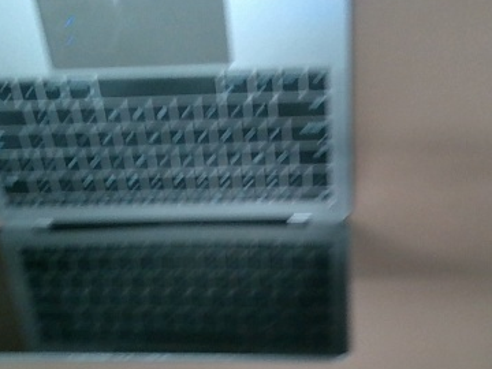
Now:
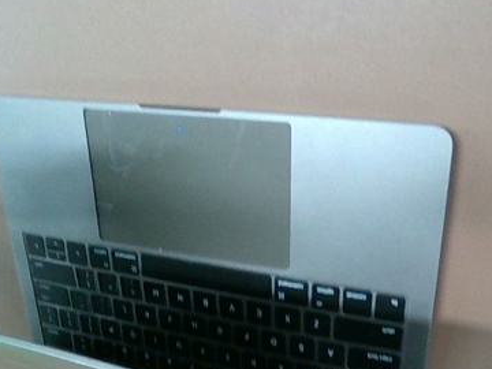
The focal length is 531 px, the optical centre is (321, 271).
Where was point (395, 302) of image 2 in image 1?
[323, 72]
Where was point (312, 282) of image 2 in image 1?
[253, 70]
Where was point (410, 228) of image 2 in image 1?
[326, 6]
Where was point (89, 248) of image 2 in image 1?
[43, 80]
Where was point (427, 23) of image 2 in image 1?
out of view
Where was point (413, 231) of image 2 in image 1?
[328, 8]
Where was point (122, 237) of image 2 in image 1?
[76, 61]
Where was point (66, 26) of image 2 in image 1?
out of view
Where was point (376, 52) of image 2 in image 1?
out of view
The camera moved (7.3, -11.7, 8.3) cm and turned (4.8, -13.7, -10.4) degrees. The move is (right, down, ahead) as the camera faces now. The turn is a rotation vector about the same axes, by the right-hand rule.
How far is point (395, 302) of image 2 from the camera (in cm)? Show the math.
Same point in image 1: (323, 72)
Lens distortion: small
With the camera's turn undone = (323, 72) rotated by (-4.8, 13.7, 10.4) degrees = (483, 130)
Disparity in y = 130 − 302 = -172 px
Pixels from centre = 130 − 271 = -141 px
Depth = (focal length × move down − pixels from centre × move ahead) ÷ disparity = (531 × (-11.7) − (-141) × 8.3) ÷ (-172) = (-6212.7 − (-1170.3)) ÷ (-172) = -5042.4 ÷ (-172) = 29.3 cm
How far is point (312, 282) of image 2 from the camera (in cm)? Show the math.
Same point in image 1: (253, 70)
Lens distortion: small
With the camera's turn undone = (253, 70) rotated by (-4.8, 13.7, 10.4) degrees = (413, 121)
Disparity in y = 121 − 282 = -161 px
Pixels from centre = 121 − 271 = -150 px
Depth = (focal length × move down − pixels from centre × move ahead) ÷ disparity = (531 × (-11.7) − (-150) × 8.3) ÷ (-161) = (-6212.7 − (-1245)) ÷ (-161) = -4967.7 ÷ (-161) = 30.9 cm
